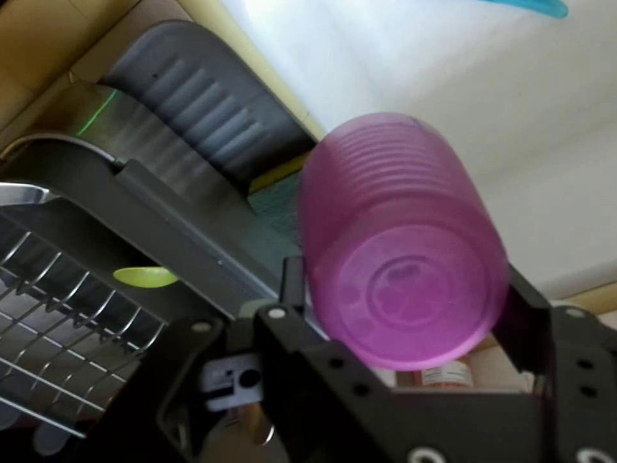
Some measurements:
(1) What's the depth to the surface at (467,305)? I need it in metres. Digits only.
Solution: 0.146
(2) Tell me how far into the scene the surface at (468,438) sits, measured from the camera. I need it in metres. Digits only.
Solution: 0.083
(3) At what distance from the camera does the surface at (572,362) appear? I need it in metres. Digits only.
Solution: 0.095
